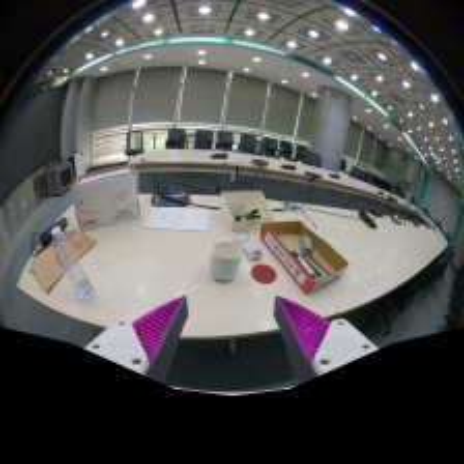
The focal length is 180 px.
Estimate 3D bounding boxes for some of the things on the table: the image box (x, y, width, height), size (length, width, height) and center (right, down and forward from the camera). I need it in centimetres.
- white mug: [209, 240, 31, 42], [8.9, 8.7, 10.1], [-2.6, 9.6, 55.1] cm

